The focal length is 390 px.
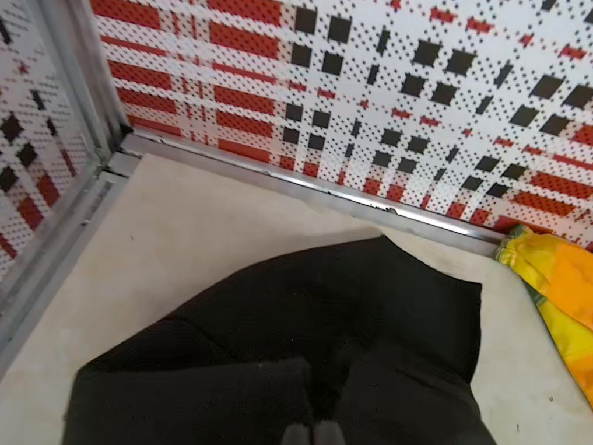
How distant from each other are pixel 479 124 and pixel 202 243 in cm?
30.2

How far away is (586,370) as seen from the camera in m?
0.363

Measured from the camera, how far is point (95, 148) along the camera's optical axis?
48.3 cm

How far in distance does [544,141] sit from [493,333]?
18.8cm

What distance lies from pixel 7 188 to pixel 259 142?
0.259 m

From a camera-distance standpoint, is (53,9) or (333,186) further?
(333,186)

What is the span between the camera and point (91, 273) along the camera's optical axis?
378 mm

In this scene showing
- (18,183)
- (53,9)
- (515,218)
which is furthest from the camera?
(515,218)

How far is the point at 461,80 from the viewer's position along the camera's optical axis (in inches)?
14.01

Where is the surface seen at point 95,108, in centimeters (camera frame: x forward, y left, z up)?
(43.8, 21.9, 11.6)

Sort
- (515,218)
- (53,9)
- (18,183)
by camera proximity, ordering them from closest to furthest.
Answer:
(53,9), (18,183), (515,218)

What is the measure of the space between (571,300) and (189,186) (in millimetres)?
417

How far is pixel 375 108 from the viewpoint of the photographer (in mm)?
405

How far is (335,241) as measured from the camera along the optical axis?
42.7cm

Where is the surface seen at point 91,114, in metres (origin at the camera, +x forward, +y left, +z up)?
(0.443, 0.225, 0.112)

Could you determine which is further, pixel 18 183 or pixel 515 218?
pixel 515 218

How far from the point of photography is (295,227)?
1.415 ft

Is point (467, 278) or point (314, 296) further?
point (467, 278)

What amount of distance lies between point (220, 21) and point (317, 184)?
0.671 ft

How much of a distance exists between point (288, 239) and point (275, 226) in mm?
21

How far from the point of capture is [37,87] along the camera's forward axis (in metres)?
0.394

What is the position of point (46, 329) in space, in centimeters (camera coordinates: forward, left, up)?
(34.7, 21.5, -8.6)

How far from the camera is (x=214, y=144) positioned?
1.643 feet
